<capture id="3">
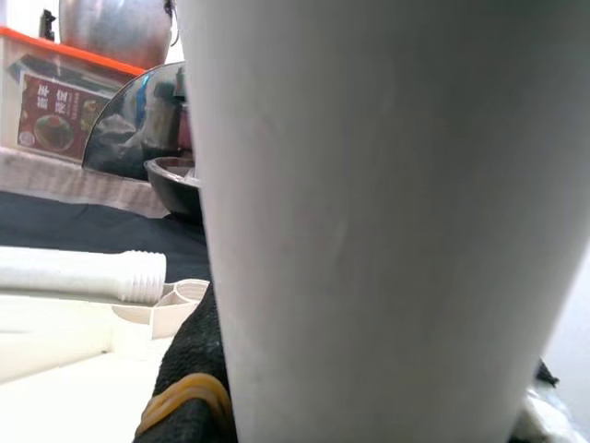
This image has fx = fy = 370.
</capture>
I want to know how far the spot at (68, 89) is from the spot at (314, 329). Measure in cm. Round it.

Roughly 100 centimeters.

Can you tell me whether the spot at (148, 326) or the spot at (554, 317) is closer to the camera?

That's the spot at (554, 317).

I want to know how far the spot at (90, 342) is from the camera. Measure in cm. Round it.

Approximately 26 centimeters.

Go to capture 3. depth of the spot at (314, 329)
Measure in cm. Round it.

Approximately 6 centimeters.

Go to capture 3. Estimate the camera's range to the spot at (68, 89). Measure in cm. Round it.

Somewhere near 85 centimeters.

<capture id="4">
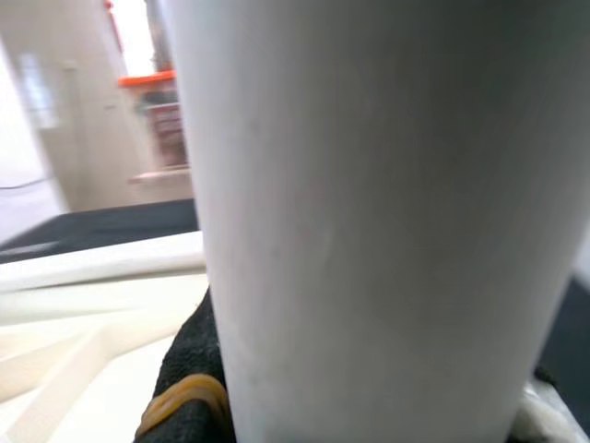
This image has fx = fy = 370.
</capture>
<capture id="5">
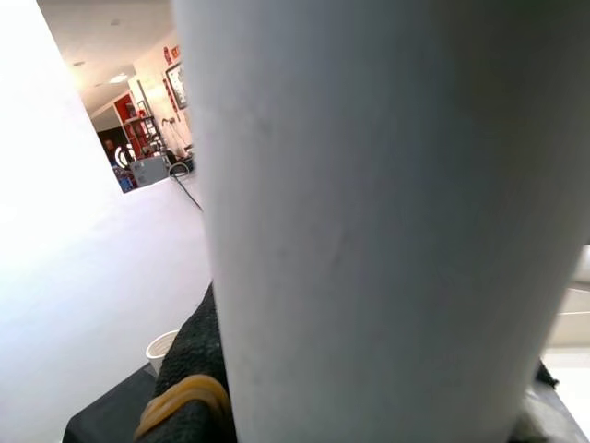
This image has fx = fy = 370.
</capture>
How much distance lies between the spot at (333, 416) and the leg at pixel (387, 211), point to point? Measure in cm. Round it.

Around 4 centimeters, point to point.

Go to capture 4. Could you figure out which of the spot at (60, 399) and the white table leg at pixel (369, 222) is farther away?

The more distant is the spot at (60, 399).

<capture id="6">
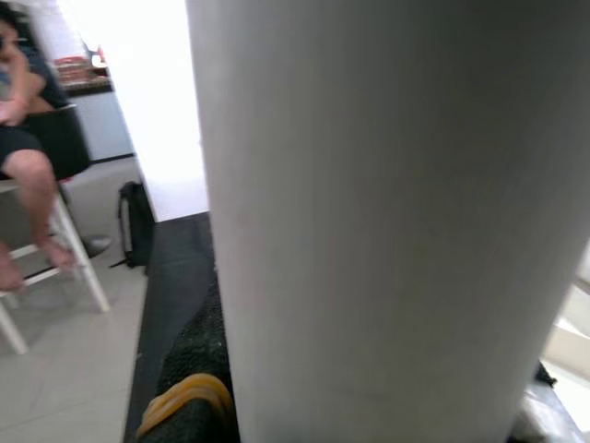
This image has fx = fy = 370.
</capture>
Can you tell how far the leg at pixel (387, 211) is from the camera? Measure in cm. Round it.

I'd estimate 4 centimeters.

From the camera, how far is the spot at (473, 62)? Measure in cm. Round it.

4 centimeters.

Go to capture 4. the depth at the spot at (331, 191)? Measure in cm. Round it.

Maybe 5 centimeters.

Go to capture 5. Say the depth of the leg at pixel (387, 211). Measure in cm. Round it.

About 5 centimeters.

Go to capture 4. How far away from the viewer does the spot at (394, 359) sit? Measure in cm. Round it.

The spot at (394, 359) sits about 6 centimeters away.

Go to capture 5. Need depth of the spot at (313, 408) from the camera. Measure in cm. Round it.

About 6 centimeters from the camera.

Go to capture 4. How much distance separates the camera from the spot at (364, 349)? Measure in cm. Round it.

Close to 6 centimeters.

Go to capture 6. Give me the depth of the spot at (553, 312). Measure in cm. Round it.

Roughly 6 centimeters.

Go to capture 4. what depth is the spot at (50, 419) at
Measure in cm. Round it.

It's roughly 20 centimeters from the lens.

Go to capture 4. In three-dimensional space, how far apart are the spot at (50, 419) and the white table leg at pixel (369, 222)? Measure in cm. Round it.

Straight line: 23 centimeters.

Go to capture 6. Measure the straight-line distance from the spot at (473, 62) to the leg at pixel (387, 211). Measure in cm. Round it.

Around 2 centimeters, point to point.

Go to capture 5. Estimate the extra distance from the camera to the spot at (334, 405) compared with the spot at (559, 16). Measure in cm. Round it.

Around 2 centimeters deeper.

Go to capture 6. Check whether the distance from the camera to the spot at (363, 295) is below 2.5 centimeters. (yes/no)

no

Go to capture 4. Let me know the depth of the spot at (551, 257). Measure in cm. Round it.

I'd estimate 5 centimeters.

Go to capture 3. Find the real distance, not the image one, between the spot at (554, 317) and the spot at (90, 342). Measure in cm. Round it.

Close to 27 centimeters.

